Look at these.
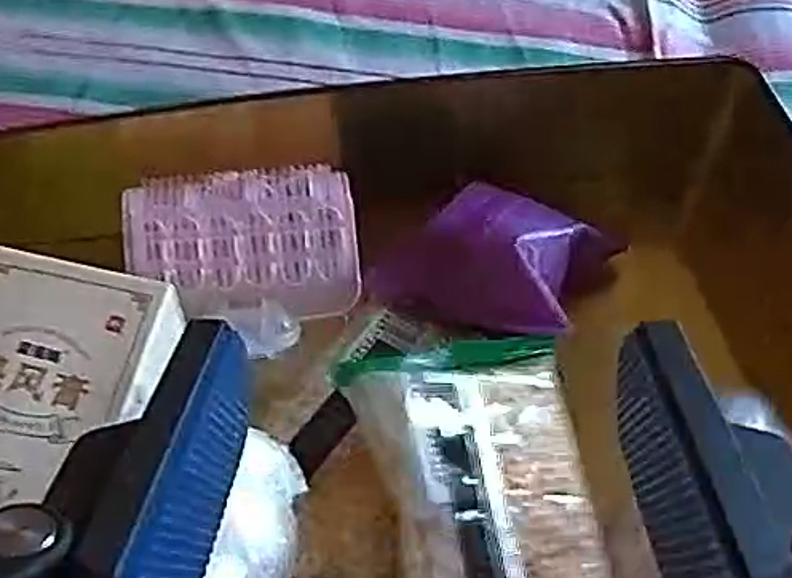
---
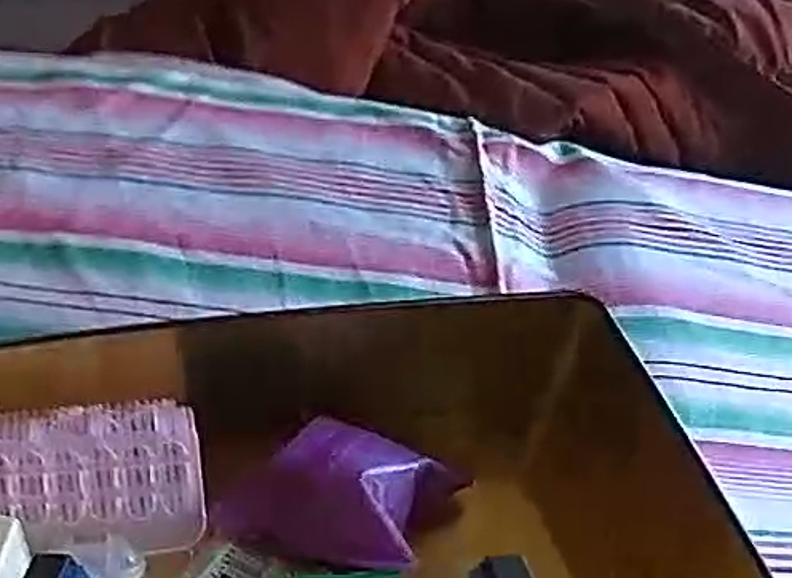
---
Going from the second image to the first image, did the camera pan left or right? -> left
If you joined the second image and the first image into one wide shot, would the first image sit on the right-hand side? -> no
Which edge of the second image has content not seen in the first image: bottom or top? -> top
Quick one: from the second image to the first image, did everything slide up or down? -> up
